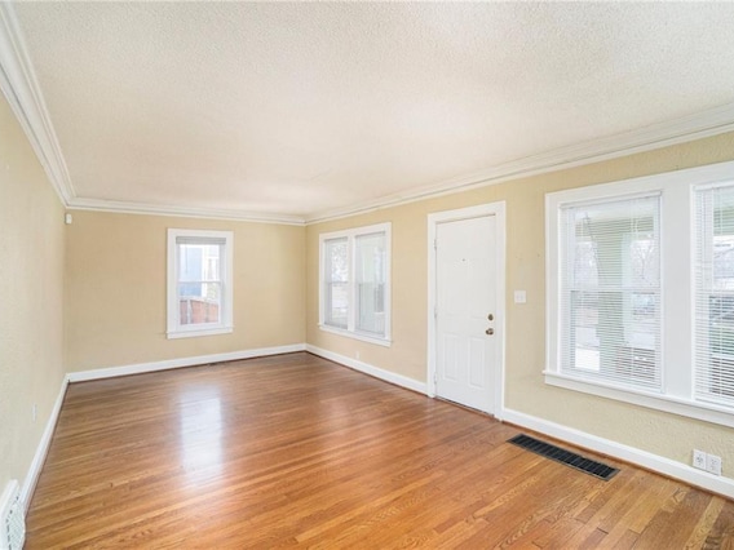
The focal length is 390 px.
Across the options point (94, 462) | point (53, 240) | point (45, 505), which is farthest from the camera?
point (53, 240)

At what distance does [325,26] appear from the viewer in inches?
66.3

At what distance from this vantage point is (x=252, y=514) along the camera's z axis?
2.39 m

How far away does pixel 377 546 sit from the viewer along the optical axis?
6.82ft

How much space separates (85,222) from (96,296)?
1.02 m

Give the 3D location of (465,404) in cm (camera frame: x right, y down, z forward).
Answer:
(109, 142, 422)

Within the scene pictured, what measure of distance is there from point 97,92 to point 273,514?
2.71m

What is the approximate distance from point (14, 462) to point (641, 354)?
412cm

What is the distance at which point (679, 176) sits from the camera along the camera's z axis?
8.73 feet

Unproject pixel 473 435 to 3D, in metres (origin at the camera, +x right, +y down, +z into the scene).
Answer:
(0.97, 1.45, 3.48)

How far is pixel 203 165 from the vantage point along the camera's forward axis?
3.82m

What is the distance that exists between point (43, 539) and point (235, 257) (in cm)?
477

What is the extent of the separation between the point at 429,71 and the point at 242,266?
533cm

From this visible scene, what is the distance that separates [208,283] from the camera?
21.2ft

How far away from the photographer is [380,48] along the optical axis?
183cm

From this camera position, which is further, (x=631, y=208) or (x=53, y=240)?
(x=53, y=240)

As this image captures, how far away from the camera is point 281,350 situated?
7107 millimetres

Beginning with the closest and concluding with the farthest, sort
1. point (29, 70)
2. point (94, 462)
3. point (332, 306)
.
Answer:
point (29, 70)
point (94, 462)
point (332, 306)

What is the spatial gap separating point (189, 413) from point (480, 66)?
4107mm

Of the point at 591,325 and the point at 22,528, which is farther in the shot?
the point at 591,325

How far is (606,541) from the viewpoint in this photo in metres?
2.10

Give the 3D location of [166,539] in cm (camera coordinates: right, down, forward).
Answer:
(-110, 145, 217)

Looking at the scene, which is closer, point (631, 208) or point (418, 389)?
point (631, 208)
